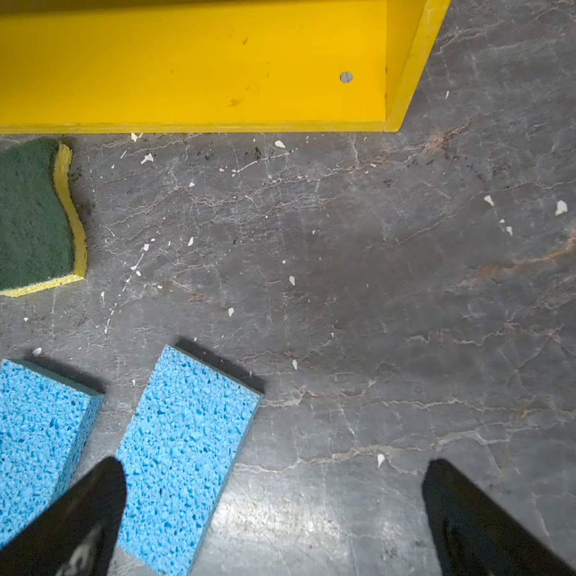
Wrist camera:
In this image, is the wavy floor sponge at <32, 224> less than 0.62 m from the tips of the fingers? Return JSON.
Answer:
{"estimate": true}
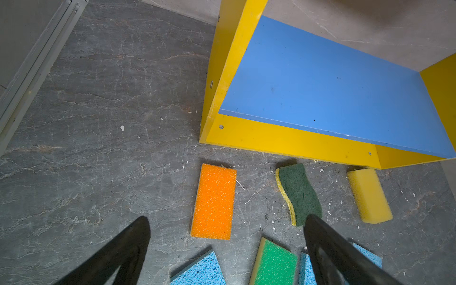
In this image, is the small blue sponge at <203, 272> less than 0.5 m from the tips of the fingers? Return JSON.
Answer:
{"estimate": true}
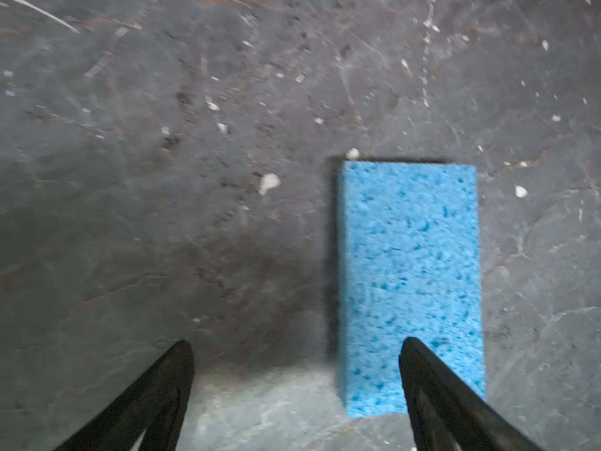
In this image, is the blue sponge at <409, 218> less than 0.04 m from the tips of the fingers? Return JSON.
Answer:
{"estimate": false}
